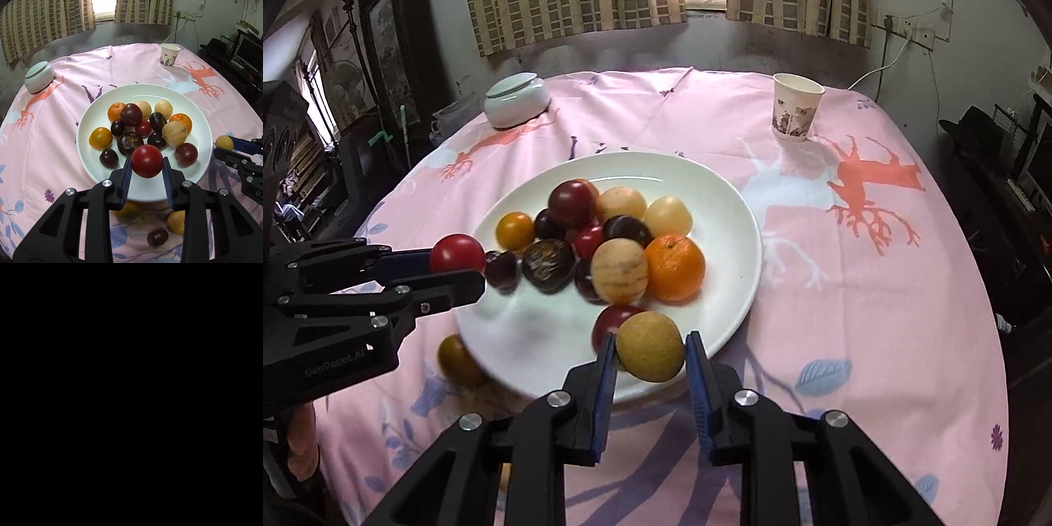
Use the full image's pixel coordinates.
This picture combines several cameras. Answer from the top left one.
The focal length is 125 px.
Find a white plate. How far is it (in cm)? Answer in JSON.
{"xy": [199, 129], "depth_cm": 24.4}
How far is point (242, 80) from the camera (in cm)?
72.8
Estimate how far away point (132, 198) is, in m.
0.149
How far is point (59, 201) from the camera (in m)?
0.050
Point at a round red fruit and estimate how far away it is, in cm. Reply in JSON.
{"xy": [147, 161], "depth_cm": 10.5}
